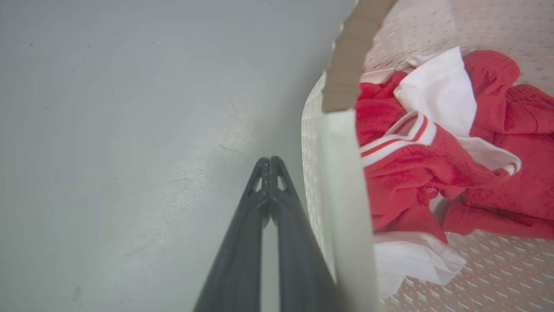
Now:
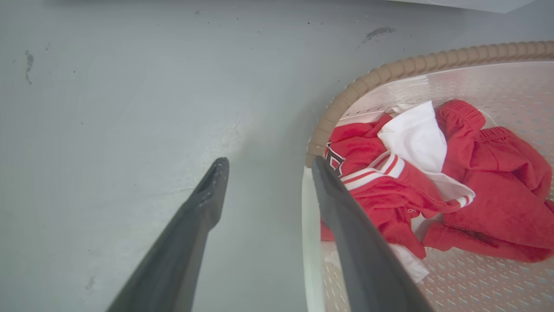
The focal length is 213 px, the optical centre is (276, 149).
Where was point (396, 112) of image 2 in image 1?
[413, 66]
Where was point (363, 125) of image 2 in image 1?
[371, 85]
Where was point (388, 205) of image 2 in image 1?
[412, 183]
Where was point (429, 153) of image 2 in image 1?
[457, 114]
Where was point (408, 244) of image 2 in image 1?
[432, 230]
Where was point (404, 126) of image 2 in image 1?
[427, 80]
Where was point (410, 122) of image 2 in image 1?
[432, 77]
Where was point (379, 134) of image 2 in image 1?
[396, 92]
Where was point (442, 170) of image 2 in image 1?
[469, 137]
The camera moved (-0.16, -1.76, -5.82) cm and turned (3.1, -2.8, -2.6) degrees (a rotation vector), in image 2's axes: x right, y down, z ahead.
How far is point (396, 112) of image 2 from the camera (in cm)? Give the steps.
In image 1: (413, 66)
Lens distortion: small
Corrected for the turn = (413, 66) rotated by (-3.1, 2.8, 2.6) degrees = (429, 83)
Disparity in x = 429 - 396 = 33 px
Pixels from centre = 429 - 276 = 153 px
Depth = (focal length * move right - pixels from centre * move ahead) / disparity = (213 * (-0.16) - 153 * (-5.82)) / 33 = (-34.08 - (-890.46)) / 33 = 856.38 / 33 = 26.0 cm
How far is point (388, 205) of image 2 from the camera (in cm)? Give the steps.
In image 1: (412, 183)
Lens distortion: small
Corrected for the turn = (412, 183) rotated by (-3.1, 2.8, 2.6) degrees = (427, 203)
Disparity in x = 427 - 388 = 39 px
Pixels from centre = 427 - 276 = 151 px
Depth = (focal length * move right - pixels from centre * move ahead) / disparity = (213 * (-0.16) - 151 * (-5.82)) / 39 = (-34.08 - (-878.82)) / 39 = 844.74 / 39 = 21.7 cm
